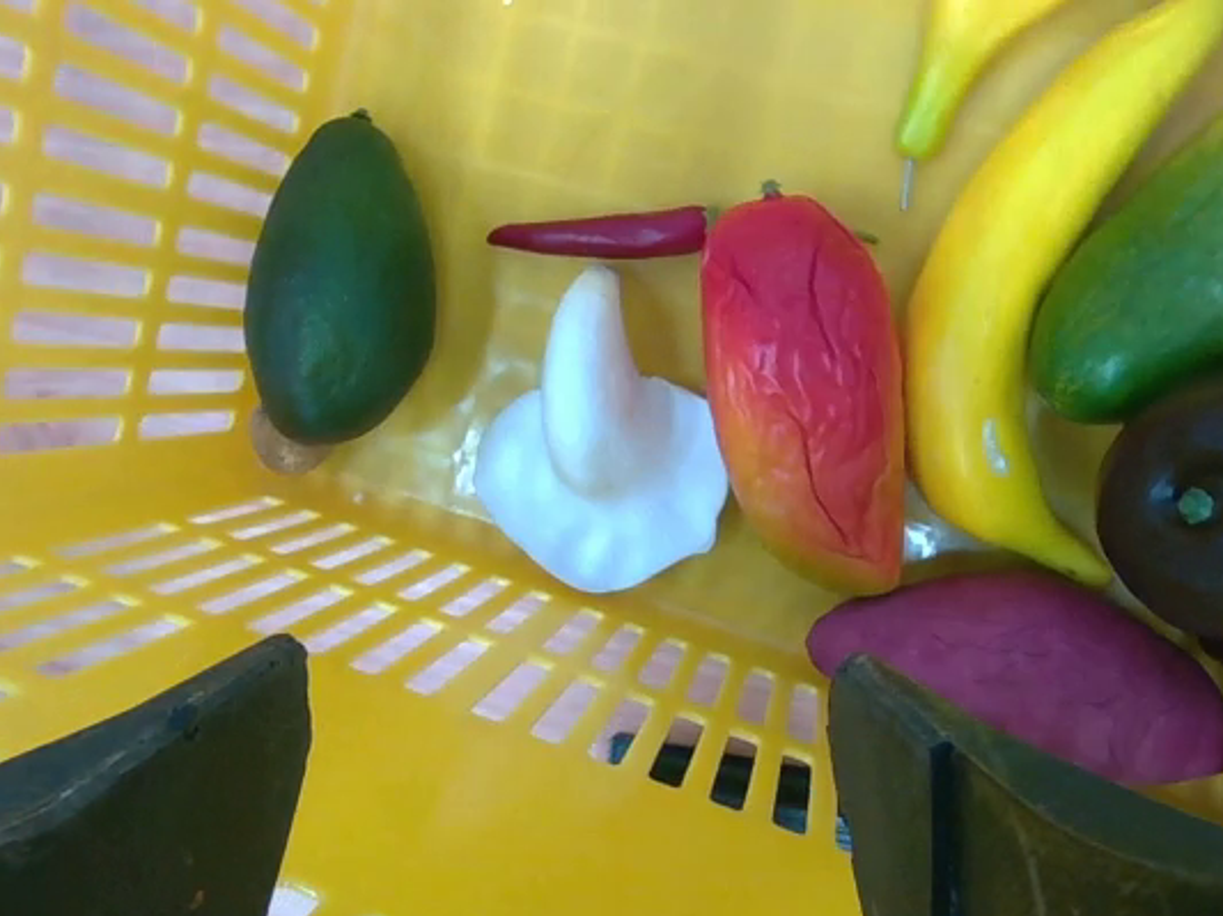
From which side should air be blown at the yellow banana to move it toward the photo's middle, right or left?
Right
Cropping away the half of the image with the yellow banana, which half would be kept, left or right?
Left
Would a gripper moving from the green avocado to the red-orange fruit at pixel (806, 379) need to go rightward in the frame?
Yes
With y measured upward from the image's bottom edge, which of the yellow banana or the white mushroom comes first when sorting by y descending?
The yellow banana
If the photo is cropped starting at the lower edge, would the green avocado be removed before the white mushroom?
No
